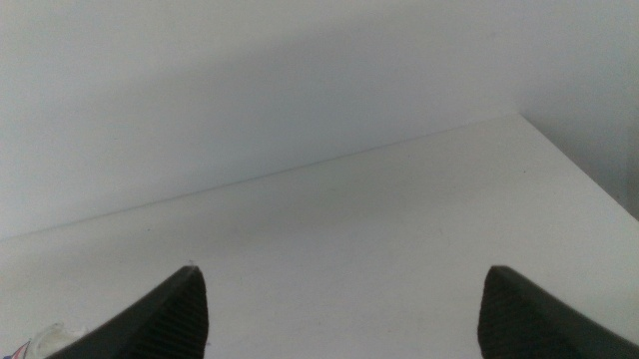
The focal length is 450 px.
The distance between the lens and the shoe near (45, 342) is 45.8 centimeters.
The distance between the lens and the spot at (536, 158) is 50.6 centimeters.
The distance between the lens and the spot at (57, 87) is 61.4 centimeters.
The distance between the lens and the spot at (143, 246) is 59.1 centimeters.
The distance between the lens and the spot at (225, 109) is 62.6 centimeters.
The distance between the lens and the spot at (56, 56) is 59.4 centimeters.
